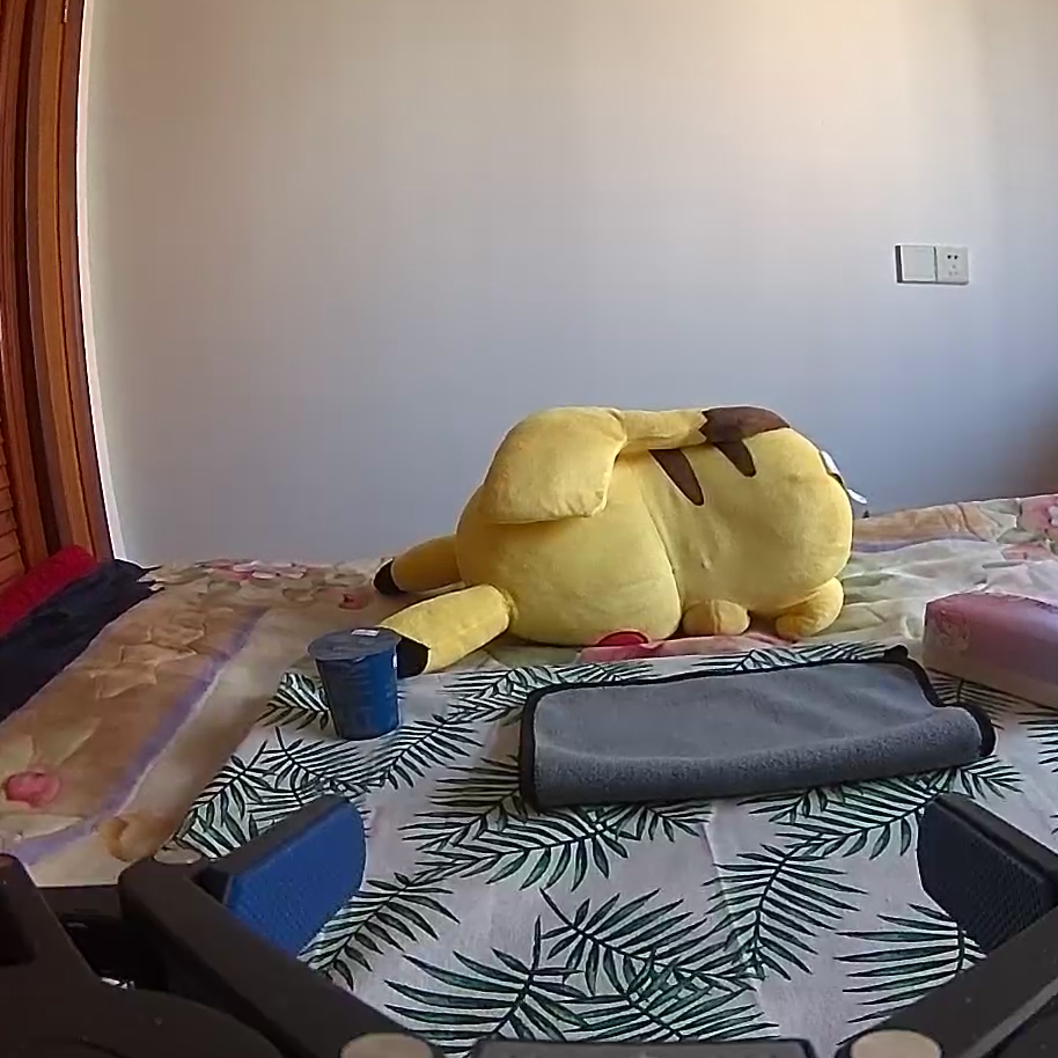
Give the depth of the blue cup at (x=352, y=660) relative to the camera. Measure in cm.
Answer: 56.7 cm
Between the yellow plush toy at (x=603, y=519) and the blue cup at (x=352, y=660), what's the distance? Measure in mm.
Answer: 290 mm
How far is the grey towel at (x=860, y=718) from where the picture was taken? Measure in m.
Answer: 0.559 m
